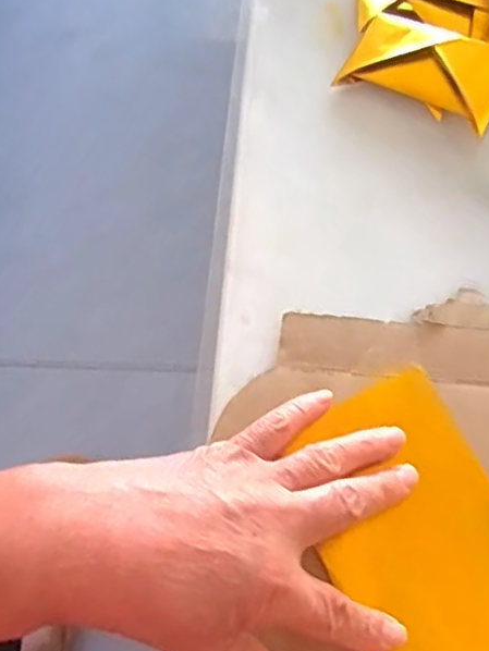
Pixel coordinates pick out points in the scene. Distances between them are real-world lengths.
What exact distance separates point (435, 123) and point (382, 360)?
0.568ft

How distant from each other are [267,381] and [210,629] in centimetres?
13.3

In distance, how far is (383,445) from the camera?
349 millimetres

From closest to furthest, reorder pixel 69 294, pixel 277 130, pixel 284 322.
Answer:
pixel 284 322, pixel 277 130, pixel 69 294

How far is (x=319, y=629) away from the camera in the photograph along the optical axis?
11.93 inches

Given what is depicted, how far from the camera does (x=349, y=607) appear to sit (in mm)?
312

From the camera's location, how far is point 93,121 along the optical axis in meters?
1.039

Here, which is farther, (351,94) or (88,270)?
(88,270)

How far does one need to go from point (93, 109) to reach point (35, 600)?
0.898m

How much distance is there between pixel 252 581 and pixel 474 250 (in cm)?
23.3

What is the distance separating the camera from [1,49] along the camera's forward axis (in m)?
1.071

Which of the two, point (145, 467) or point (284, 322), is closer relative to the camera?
point (145, 467)

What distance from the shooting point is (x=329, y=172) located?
435 mm

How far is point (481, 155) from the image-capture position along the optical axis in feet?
1.447

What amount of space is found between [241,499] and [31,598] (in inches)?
3.33

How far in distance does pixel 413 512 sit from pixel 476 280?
0.135 metres

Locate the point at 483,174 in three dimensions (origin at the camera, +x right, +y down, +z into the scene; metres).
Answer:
(0.150, -0.095, 0.436)

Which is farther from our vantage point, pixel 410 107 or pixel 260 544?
pixel 410 107

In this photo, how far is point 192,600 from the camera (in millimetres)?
277

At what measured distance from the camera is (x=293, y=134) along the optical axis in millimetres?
452

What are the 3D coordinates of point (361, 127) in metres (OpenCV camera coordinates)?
(0.075, -0.128, 0.454)

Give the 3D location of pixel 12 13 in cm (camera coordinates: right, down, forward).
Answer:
(-34.9, -47.2, 108.4)

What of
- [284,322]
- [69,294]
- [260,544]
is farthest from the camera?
[69,294]
